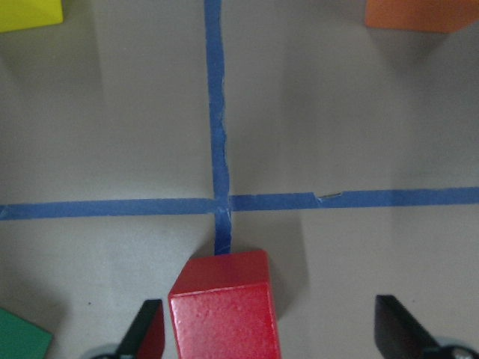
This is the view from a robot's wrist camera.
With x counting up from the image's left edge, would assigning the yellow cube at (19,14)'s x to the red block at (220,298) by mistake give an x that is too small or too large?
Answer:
Too small.
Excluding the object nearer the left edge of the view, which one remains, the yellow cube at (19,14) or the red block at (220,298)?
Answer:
The red block.
